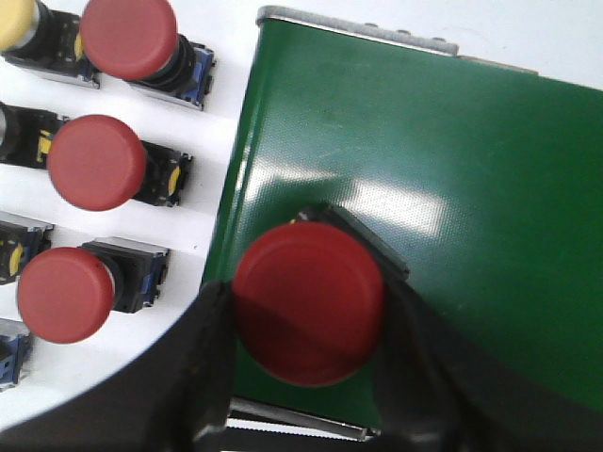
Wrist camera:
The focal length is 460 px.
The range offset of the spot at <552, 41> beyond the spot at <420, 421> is 6 in.
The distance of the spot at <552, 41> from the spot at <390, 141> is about 5 in.
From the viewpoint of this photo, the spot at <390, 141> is 7 in away.
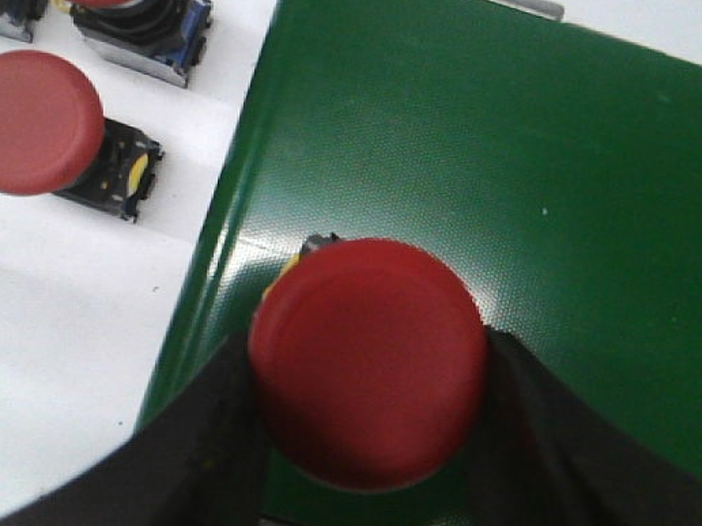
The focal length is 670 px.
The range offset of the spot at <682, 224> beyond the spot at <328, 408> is 3 in.
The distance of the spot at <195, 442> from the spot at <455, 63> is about 5 in.
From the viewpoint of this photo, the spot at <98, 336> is 10 in away.
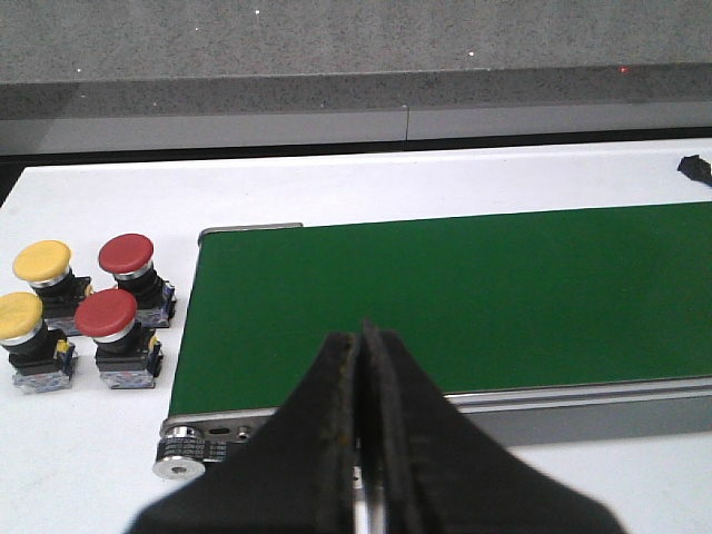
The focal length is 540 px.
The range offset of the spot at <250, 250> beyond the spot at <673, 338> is 2 in.
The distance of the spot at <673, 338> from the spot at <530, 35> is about 14 in.
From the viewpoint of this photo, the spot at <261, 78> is 21 in away.
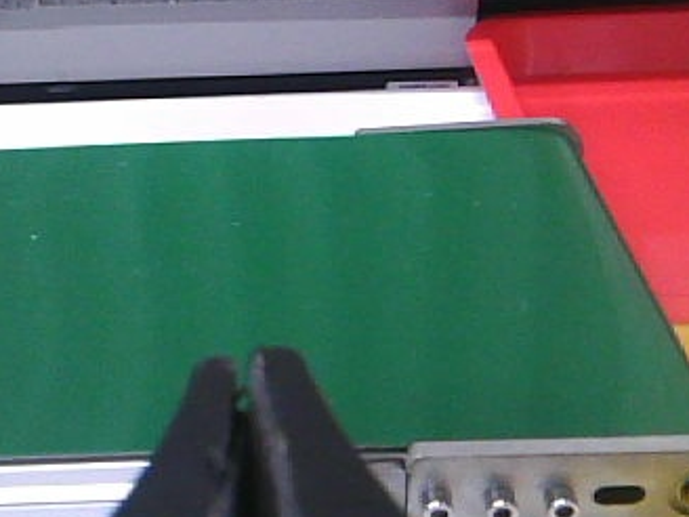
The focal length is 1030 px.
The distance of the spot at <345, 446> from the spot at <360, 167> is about 10 in.
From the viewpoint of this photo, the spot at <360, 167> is 14 in away.
